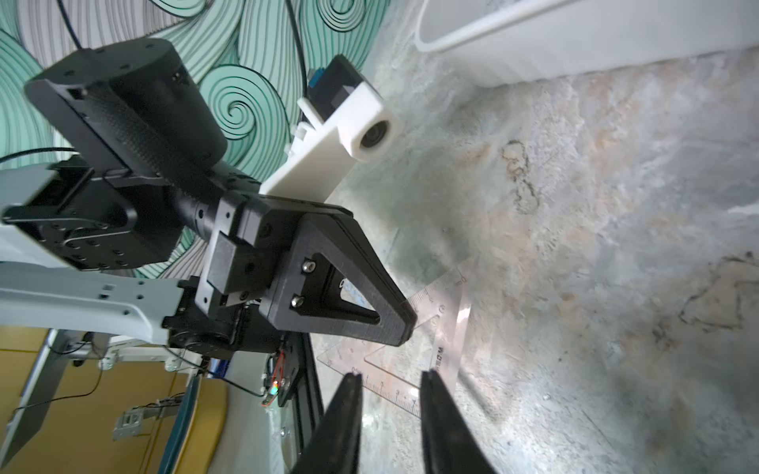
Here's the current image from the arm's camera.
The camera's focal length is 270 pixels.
What movement along the gripper's own three axes takes its tips to the white storage box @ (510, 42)? I need it in m. The move is 0.065 metres to the right, 0.110 metres up and 0.108 metres forward.
